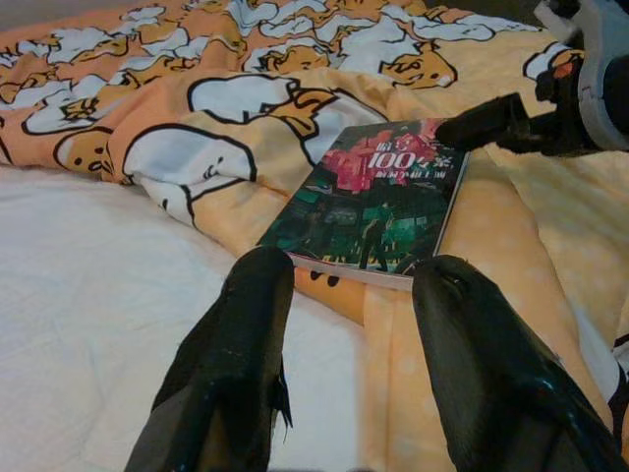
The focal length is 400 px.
Operator: Compare the depth of point [256, 180] and point [557, 290]; which is closer to the camera?
Robot: point [557, 290]
Operator: How much distance separates the camera from point [467, 27] (cm)? Number only.
Robot: 68.5
Operator: How far is point [355, 127] located from point [144, 230] (cm)? Number only.
Robot: 24.3
Operator: From this vantage point, how far off is point [144, 230] (cm)? Number only.
Robot: 39.8
Operator: Tell me the distance from the camera to point [223, 85]. Use cm. Number only.
Robot: 47.6
Operator: Say which is nearer to the lens: point [532, 40] or point [355, 127].
Robot: point [355, 127]
Operator: How far from point [223, 85] is point [532, 40] (cm)? Number only.
Robot: 47.4
Operator: distance between point [467, 27] and point [256, 180] (cm)? Number only.
Robot: 54.2
